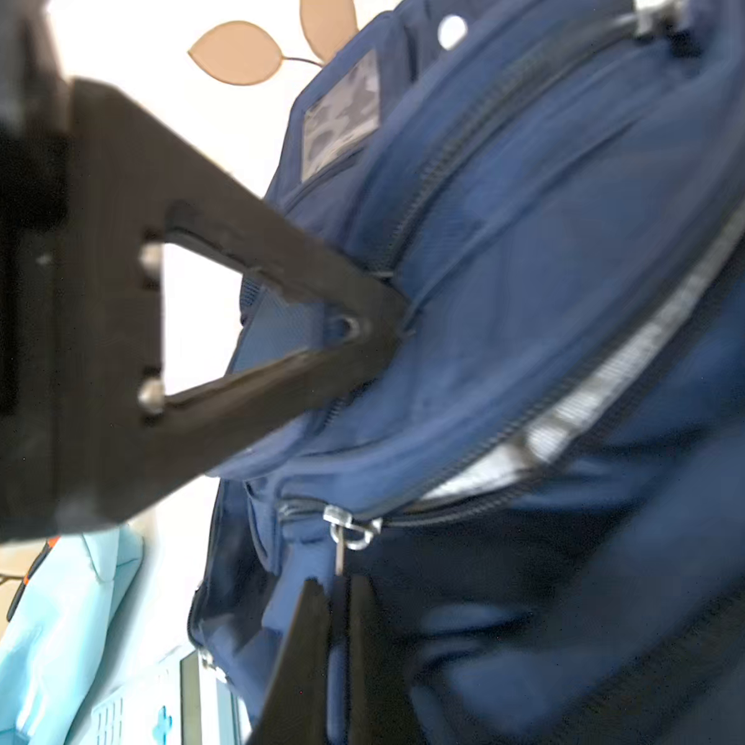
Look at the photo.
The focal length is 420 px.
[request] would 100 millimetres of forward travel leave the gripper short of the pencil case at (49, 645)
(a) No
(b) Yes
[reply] b
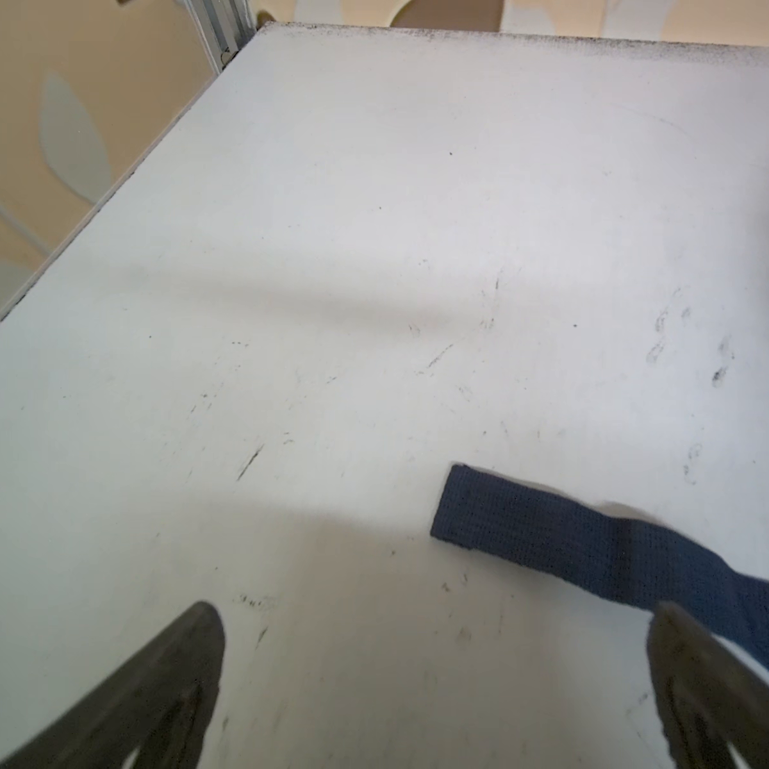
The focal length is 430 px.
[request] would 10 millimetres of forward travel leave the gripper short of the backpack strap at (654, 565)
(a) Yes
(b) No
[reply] a
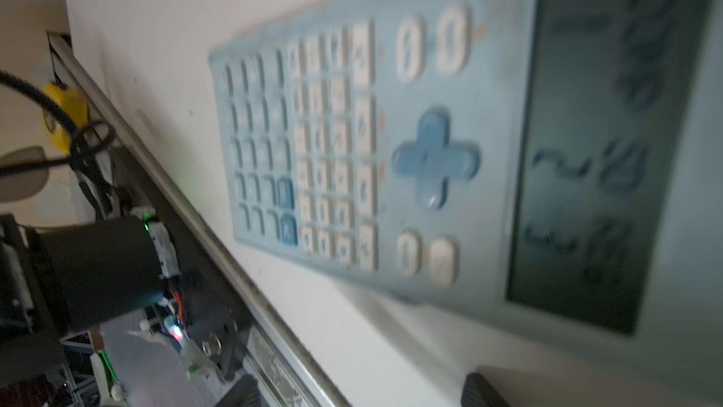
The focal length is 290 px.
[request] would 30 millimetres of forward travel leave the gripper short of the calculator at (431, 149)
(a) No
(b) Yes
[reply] a
